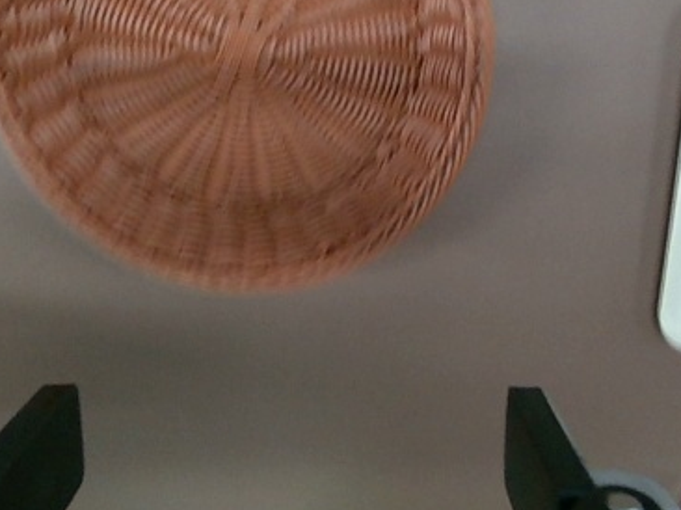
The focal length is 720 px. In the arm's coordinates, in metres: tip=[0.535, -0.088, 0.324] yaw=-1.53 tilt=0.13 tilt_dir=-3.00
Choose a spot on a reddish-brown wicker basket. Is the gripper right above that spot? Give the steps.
Reddish-brown wicker basket: at (233, 26)
Where the gripper would land: (324, 107)
Gap right in the image ~ -0.054 m
Gap up in the image ~ 0.051 m
Image right, in the arm's axes = (cos(yaw), sin(yaw)) = (cos(-1.53), sin(-1.53)) = (0.041, -0.999)
Image up, in the arm's axes = (-sin(yaw), cos(yaw)) = (0.999, 0.041)
Move = gap right * image right + gap up * image up = -0.054 * (0.041, -0.999) + 0.051 * (0.999, 0.041) = (0.049, 0.056) m
Target = tip + move = (0.535, -0.088) + (0.049, 0.056) = (0.584, -0.032) m
Distance to move = sqrt(0.049**2 + 0.056**2) = 0.074 m
Lined up (within 0.02 m)? 0.074 >= 0.02, so no
